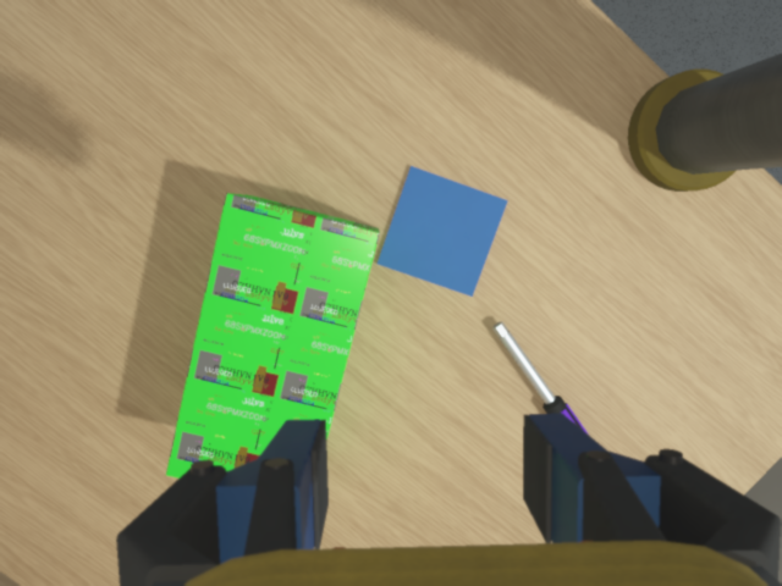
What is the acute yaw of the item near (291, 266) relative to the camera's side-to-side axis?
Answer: Roughly 76°.
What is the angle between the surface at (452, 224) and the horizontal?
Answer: Roughly 0°.
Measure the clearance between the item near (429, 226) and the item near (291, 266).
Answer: Roughly 0.2 inches.
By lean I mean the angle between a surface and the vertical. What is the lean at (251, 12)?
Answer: Roughly 90°.
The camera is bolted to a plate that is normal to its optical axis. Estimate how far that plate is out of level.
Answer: Roughly 9°.
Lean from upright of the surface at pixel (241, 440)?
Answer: Roughly 90°.
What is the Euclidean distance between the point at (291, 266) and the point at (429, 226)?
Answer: Roughly 5.0 inches.
